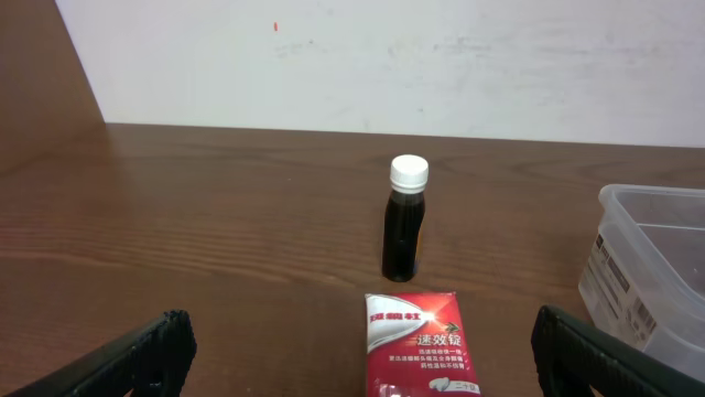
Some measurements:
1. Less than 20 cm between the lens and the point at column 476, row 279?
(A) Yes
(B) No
B
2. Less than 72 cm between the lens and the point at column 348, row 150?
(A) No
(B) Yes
B
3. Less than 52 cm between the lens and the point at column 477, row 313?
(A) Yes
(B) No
A
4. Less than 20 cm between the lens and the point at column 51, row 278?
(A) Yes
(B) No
B
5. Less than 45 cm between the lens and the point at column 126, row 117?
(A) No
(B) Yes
A
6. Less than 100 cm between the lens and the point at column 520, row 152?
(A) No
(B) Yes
B
